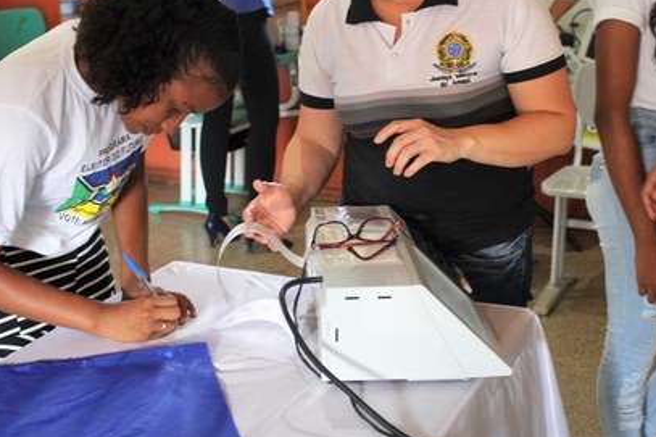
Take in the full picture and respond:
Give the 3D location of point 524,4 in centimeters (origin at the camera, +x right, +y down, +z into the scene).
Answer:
(28, -31, 140)

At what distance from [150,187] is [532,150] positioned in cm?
341

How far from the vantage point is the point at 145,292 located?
59.8 inches

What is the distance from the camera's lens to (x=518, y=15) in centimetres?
140

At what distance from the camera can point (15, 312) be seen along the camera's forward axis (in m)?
1.35

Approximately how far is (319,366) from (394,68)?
0.48 m

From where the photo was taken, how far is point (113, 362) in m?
1.28

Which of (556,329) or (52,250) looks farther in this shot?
(556,329)

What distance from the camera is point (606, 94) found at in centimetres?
165

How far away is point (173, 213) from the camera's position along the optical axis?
13.7 ft

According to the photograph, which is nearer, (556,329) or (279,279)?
(279,279)

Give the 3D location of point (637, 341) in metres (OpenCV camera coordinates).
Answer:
(0.57, 0.23, 1.80)

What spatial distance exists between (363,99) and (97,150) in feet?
1.31

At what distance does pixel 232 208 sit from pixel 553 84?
9.38ft

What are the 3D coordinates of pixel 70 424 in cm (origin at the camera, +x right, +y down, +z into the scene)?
(-30, 24, 114)

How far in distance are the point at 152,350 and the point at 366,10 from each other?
59cm

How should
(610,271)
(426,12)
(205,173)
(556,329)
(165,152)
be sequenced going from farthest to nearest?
(165,152), (205,173), (556,329), (610,271), (426,12)

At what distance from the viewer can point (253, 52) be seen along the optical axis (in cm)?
349

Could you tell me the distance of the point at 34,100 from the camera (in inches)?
51.6

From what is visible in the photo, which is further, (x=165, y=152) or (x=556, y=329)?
(x=165, y=152)

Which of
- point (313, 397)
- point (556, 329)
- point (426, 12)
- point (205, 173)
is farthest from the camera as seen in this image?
point (205, 173)

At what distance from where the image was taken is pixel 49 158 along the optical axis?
1.35 meters

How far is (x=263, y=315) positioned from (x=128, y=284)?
0.30 m
